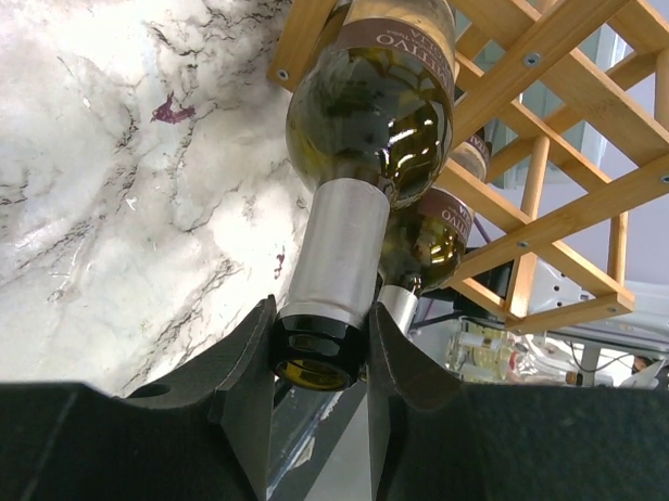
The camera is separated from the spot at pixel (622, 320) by 18 inches.
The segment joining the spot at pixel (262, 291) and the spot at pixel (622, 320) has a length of 16 inches.
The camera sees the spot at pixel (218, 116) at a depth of 10 inches.
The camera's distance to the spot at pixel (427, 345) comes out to 29 inches.
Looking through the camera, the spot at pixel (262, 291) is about 12 inches away.
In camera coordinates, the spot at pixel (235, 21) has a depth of 10 inches.
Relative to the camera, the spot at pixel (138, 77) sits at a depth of 8 inches.
